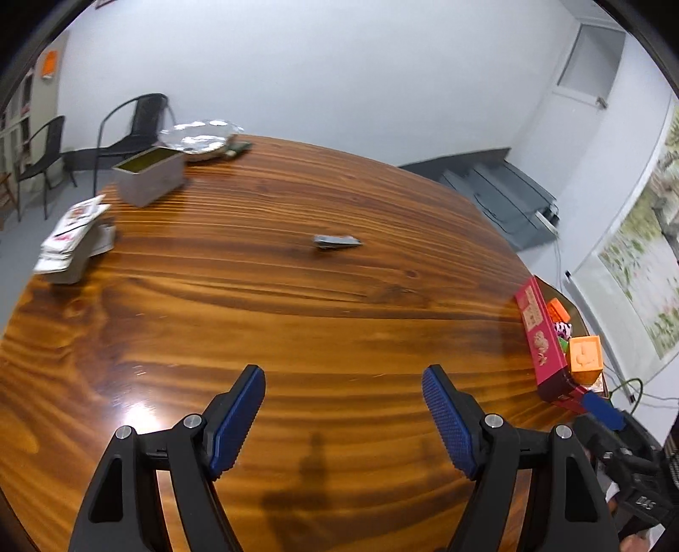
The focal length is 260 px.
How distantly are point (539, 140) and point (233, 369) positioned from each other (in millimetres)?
2334

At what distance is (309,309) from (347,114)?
1.79 m

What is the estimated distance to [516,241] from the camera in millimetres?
1307

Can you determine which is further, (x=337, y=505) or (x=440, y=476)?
(x=440, y=476)

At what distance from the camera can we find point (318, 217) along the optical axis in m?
0.39

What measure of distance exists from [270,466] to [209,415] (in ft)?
0.39

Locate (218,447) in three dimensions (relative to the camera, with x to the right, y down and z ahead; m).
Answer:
(-0.038, 0.045, 0.063)

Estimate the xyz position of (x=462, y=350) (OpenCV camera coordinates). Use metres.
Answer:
(0.146, 0.063, 0.294)

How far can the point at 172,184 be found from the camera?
0.33m

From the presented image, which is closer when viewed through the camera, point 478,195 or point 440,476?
point 440,476

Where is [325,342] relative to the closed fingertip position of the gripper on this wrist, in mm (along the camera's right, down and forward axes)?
(-16, 7, 115)

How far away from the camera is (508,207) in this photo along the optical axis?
55.04 inches

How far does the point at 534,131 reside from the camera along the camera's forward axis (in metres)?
1.34

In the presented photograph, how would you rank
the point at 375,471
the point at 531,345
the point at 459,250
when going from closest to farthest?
the point at 375,471, the point at 531,345, the point at 459,250

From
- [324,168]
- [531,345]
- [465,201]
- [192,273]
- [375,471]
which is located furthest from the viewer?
[465,201]

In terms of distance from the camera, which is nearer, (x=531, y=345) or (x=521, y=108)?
(x=531, y=345)

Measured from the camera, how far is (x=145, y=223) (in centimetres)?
27.1

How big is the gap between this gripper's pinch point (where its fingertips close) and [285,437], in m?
0.09

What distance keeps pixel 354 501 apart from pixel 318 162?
0.63 meters

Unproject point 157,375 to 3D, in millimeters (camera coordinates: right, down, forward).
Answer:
(-152, 63, 169)

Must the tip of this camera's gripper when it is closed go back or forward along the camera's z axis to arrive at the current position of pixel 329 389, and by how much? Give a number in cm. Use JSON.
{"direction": "forward", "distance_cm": 8.4}

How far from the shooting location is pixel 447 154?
172.0 cm

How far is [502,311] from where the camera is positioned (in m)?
0.39

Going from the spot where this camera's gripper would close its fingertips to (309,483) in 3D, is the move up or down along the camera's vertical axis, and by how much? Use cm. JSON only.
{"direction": "down", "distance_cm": 10.0}

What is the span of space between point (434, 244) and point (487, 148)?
1.93 m

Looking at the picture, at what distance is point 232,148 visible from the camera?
0.47 metres

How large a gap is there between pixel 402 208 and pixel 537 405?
17.60 inches
